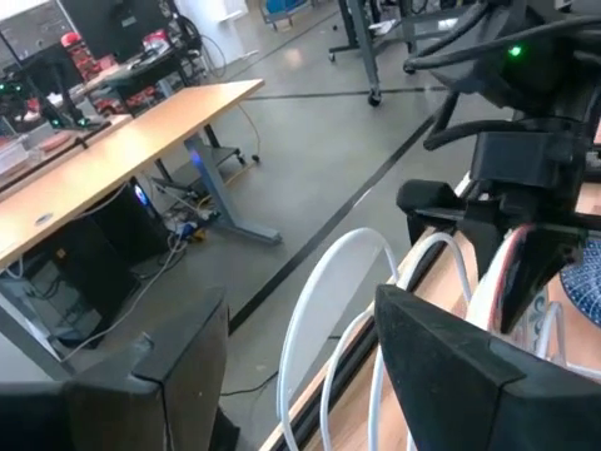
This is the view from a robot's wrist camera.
Operator: distance from the surface at <308, 59> to the surface at <283, 40>?
Robot: Roughly 0.83 meters.
Operator: distance from the surface at <167, 232> to the surface at <149, 323>?
Robot: Roughly 0.74 meters.
Operator: distance from the surface at <258, 97> to the surface at <185, 214>?
Robot: Roughly 2.02 meters.
Operator: Is the surface at <258, 97> nearer to the camera than the surface at <149, 323>, or the other way round?
Robot: The surface at <149, 323>.
Operator: how far away is the surface at <308, 59> from the camera in this shot
Robot: Roughly 4.69 meters.
Operator: I'd like the distance from the camera to the surface at <148, 98>.
Robot: Roughly 2.71 meters.
Operator: So how far away from us is the surface at <283, 40> in this picture?
Robot: Roughly 5.27 meters.
